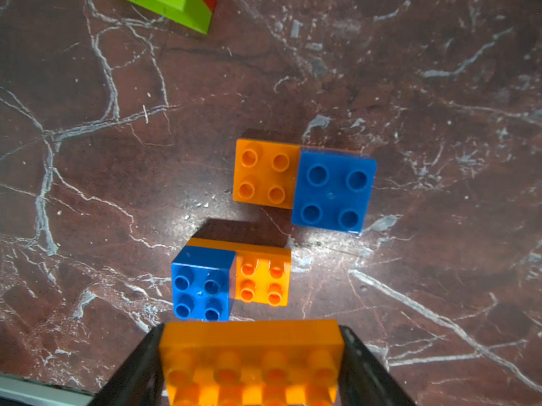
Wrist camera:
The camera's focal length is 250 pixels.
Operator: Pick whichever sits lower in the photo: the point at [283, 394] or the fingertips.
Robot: In the photo, the point at [283, 394] appears lower than the fingertips.
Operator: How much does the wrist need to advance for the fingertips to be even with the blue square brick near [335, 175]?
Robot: Something like 3.8 centimeters.
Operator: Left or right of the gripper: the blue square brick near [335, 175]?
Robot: Right for the blue square brick near [335, 175].
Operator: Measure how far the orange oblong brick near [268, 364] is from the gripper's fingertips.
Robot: The orange oblong brick near [268, 364] is 1.4 centimeters away.
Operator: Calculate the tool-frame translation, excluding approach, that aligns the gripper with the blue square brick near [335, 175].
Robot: The alignment correction needed for the blue square brick near [335, 175] in the gripper frame is 3.6 centimeters right and 4.7 centimeters up.
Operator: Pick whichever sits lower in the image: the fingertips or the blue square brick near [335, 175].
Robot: In the image, the fingertips appear lower than the blue square brick near [335, 175].
